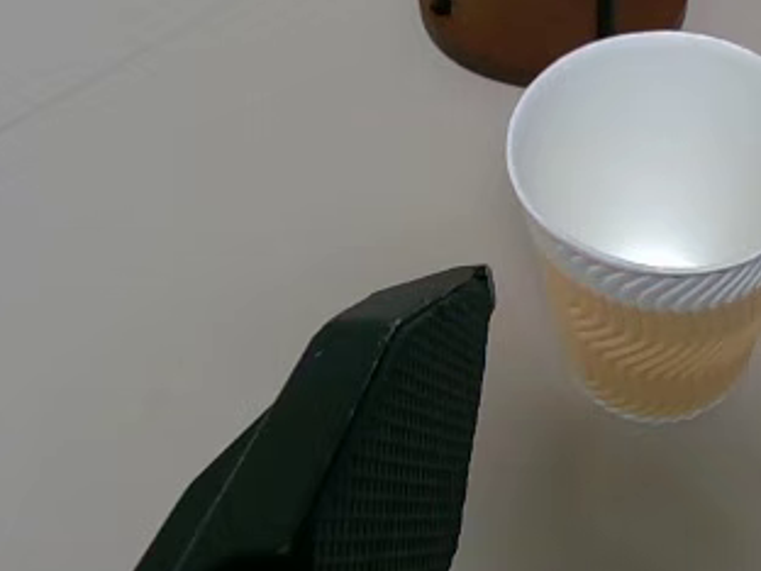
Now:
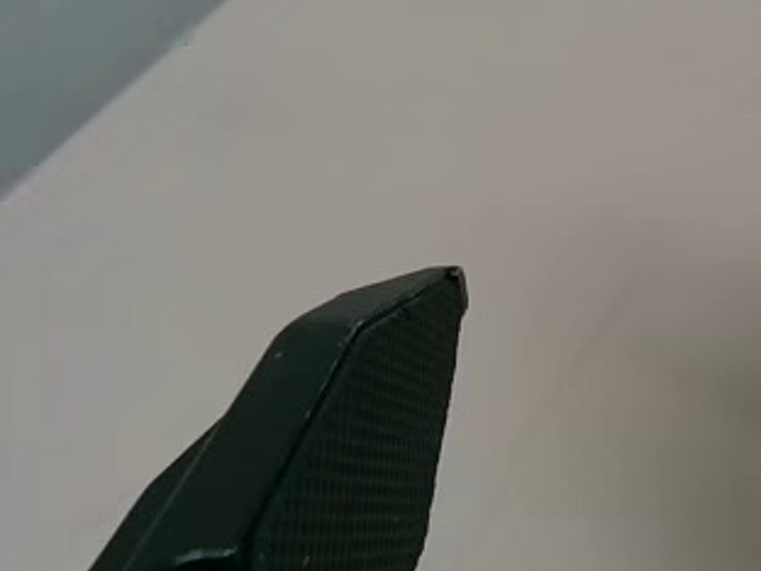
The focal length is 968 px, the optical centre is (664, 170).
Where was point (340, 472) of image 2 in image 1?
on the gripper
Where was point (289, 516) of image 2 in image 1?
on the gripper
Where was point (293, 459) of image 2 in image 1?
on the gripper
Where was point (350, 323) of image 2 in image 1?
on the gripper
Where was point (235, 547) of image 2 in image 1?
on the gripper
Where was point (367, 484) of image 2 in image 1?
on the gripper
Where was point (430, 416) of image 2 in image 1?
on the gripper
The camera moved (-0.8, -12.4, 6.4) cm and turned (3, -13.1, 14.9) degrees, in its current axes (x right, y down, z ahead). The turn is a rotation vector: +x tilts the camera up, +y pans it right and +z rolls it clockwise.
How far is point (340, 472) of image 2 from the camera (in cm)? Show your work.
In image 1: it moves with the camera, so can't triangulate
Depth by eye: about 7.0 cm
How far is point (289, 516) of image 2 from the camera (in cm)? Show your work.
In image 1: it moves with the camera, so can't triangulate
Depth by eye: about 6.3 cm
